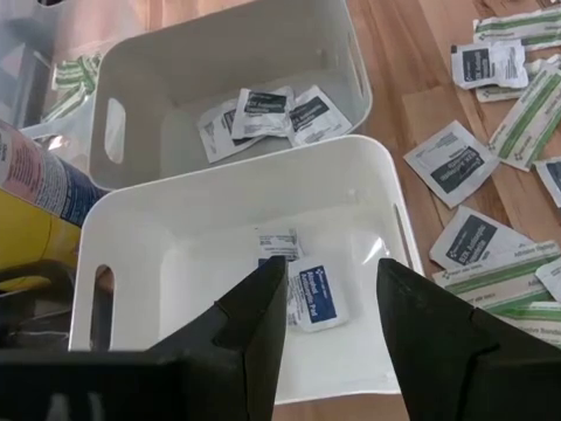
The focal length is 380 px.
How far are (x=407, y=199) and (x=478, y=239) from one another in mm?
57

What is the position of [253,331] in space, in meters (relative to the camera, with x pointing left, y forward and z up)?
(0.005, 0.064, -0.020)

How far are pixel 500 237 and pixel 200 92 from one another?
11.03 inches

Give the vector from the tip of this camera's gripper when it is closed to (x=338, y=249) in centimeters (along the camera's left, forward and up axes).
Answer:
(-2.5, 16.5, -0.8)

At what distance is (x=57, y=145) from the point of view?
33.5 cm

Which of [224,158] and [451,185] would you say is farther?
[224,158]

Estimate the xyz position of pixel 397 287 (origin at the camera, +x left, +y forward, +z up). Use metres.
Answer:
(-0.028, 0.087, -0.018)

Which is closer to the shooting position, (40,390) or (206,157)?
(40,390)

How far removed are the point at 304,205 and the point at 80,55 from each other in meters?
0.333

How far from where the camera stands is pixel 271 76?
1.140 feet

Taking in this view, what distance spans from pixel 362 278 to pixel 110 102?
235 mm

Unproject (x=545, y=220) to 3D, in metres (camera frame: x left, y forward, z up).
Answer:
(-0.181, 0.245, -0.007)

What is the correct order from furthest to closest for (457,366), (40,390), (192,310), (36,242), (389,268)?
(192,310) → (36,242) → (389,268) → (457,366) → (40,390)

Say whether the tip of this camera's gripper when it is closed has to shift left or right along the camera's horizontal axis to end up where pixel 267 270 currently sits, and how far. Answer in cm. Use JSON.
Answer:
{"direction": "left", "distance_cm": 2.1}

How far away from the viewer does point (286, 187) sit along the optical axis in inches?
10.12

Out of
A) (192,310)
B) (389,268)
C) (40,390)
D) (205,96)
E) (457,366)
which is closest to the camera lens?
(40,390)

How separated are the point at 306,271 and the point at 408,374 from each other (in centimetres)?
18.3

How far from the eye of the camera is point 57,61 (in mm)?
438

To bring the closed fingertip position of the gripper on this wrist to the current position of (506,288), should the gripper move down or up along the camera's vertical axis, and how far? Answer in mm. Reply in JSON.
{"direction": "down", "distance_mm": 30}

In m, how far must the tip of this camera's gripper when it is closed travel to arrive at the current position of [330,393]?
0.137

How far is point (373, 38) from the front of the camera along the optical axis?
34.9 cm

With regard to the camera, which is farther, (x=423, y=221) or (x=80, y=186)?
(x=80, y=186)

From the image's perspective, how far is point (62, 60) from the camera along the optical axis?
0.438 meters

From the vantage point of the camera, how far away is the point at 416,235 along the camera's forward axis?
0.266 metres

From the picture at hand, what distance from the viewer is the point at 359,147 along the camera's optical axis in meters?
0.221

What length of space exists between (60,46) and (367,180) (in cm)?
40.1

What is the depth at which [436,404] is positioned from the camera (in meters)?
0.070
